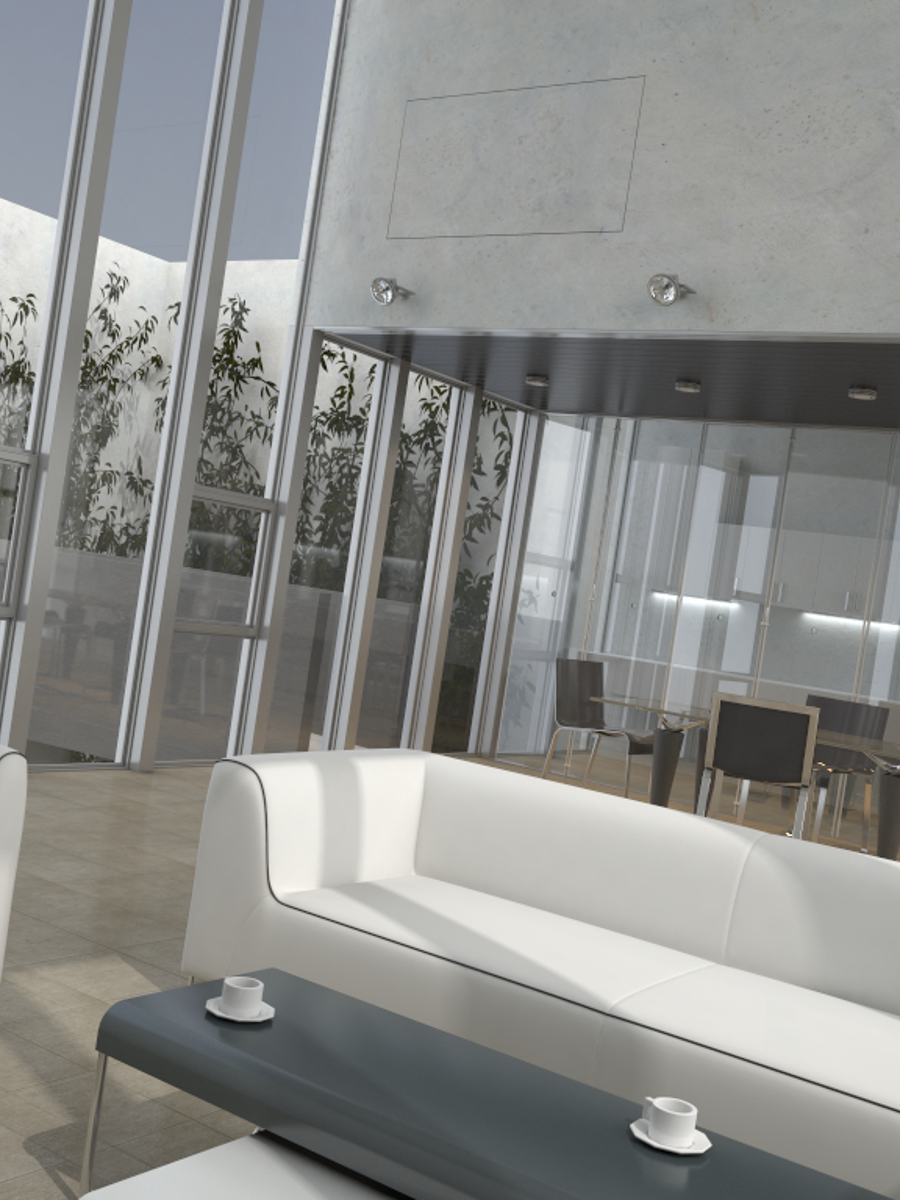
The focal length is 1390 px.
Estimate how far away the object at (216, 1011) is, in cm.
263.9
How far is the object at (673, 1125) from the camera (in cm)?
231.8
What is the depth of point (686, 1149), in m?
2.304
